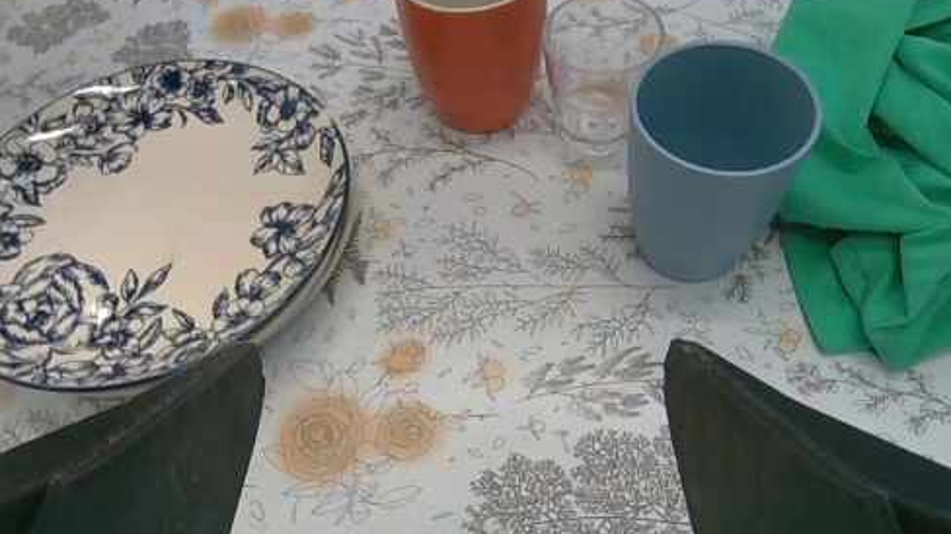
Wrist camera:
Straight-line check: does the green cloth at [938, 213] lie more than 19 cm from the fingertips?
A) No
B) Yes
B) Yes
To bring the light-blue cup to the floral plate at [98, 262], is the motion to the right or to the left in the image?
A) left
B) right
A) left
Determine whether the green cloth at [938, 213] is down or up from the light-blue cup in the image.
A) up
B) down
B) down
